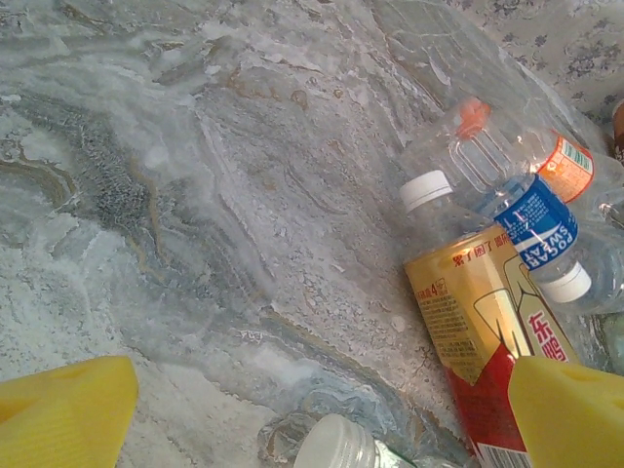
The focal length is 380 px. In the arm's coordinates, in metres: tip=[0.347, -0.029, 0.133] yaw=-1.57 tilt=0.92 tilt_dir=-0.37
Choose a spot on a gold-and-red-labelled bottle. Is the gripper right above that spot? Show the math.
Gold-and-red-labelled bottle: at (478, 322)
Where the gripper would land: (221, 384)
Offset right in the image ≈ 0.124 m
Offset up in the image ≈ 0.031 m
Image right, in the arm's axes = (cos(yaw), sin(yaw)) = (cos(-1.57), sin(-1.57)) = (0.001, -1.000)
Image up, in the arm's axes = (-sin(yaw), cos(yaw)) = (1.000, 0.001)
Move = offset right × image right + offset up × image up = 0.124 × (0.001, -1.000) + 0.031 × (1.000, 0.001) = (0.031, -0.124) m
Goal = tip + move = (0.347, -0.029) + (0.031, -0.124) = (0.378, -0.153) m
Length of the move = √(0.031² + (-0.124)²) = 0.128 m
Lined up (within 0.02 m)? 0.128 ≥ 0.02, so no
